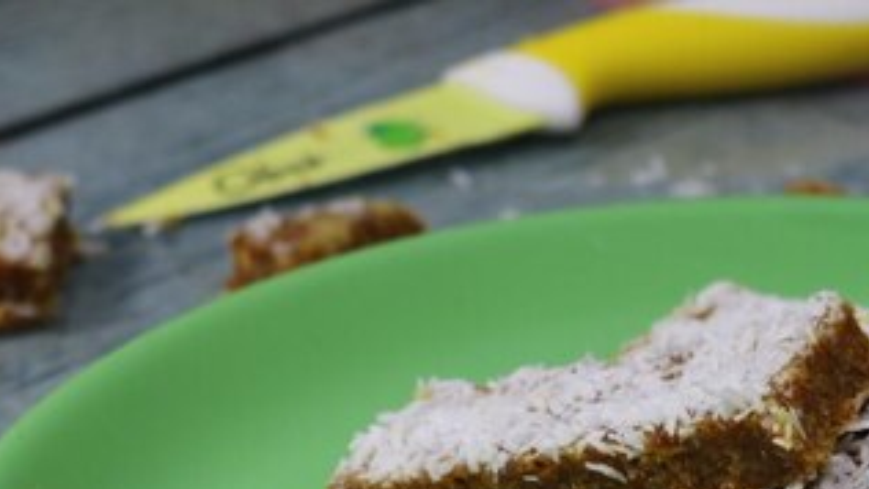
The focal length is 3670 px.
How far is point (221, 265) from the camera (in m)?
0.762
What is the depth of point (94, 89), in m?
0.854
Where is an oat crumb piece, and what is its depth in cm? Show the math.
Position in the image: (314, 234)
Opposite edges: (229, 254), (413, 212)
Size in pixels = √((413 − 229)² + (254 − 212)²) = 189 px
True size ≈ 3.8 cm
Distance from the camera = focal length × true size ÷ size in pixels = 3670 × 3.8 ÷ 189 = 73.8 cm
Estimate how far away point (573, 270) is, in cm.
68.2
